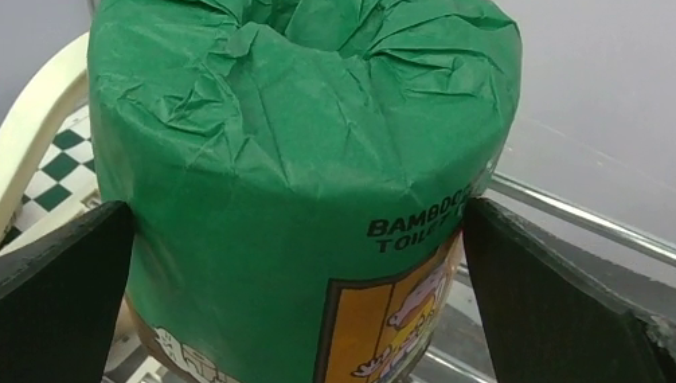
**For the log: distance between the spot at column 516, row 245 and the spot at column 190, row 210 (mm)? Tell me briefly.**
Roughly 65 millimetres.

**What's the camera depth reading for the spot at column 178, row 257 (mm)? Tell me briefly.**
129 millimetres.

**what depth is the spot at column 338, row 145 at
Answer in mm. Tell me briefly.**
111 millimetres from the camera.

